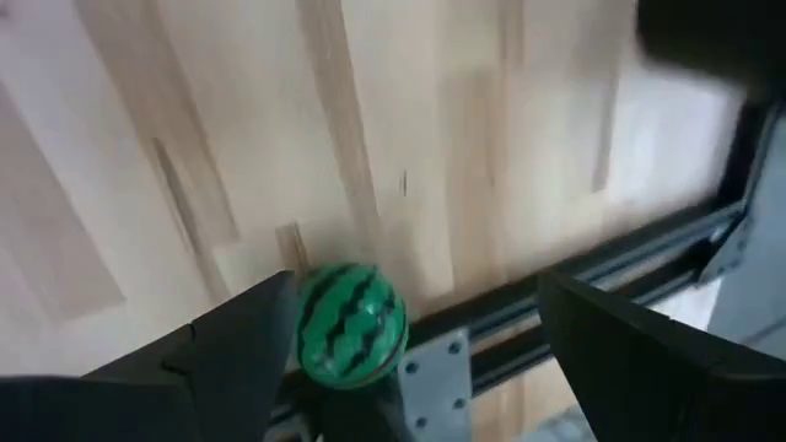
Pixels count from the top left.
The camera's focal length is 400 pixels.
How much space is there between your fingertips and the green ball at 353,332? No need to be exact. I'd put it at 8 centimeters.
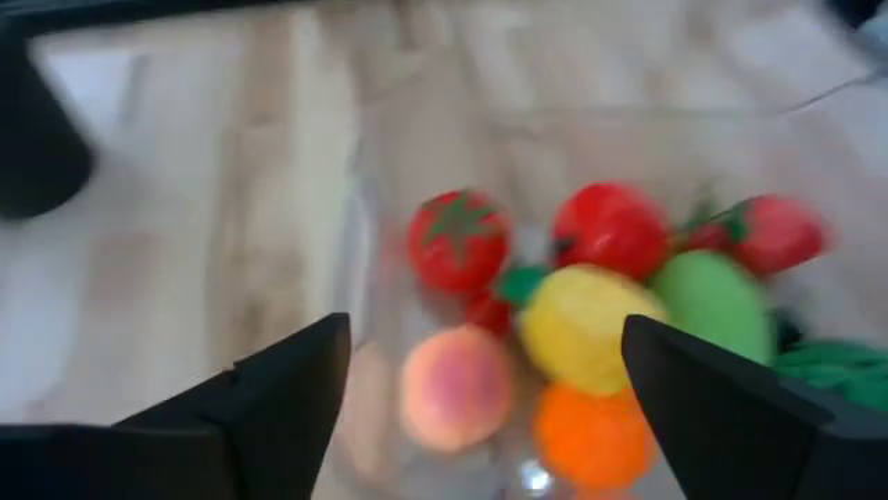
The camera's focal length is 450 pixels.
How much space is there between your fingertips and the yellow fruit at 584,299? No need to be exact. I'd put it at 8 centimeters.
